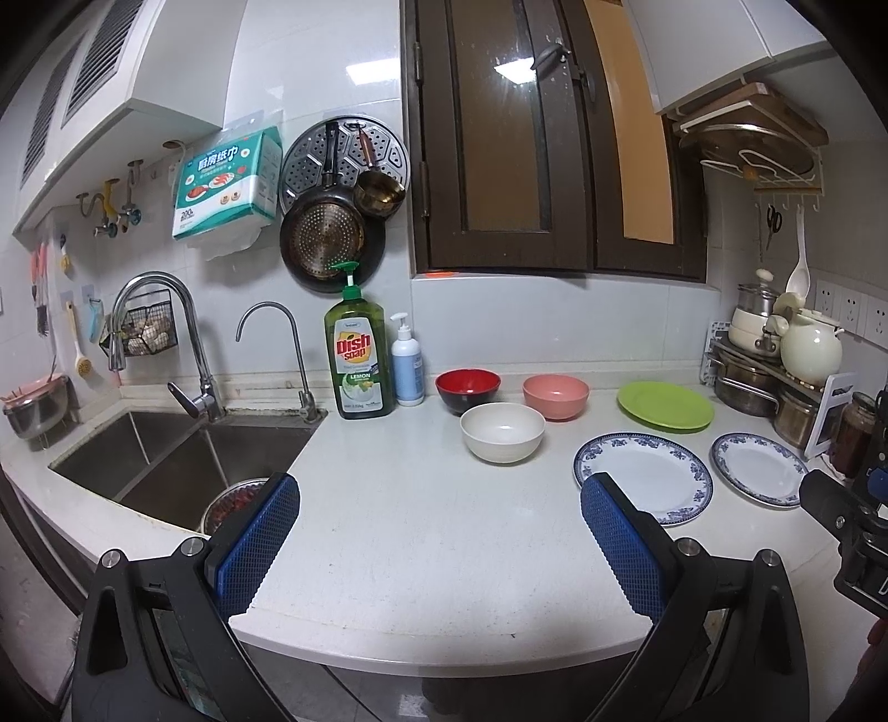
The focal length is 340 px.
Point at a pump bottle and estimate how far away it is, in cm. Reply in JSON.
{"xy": [406, 366], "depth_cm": 65.0}
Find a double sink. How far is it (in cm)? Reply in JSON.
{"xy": [166, 450], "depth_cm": 54.8}
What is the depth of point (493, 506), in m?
0.398
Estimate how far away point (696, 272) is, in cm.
67.4
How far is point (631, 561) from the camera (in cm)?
7.1
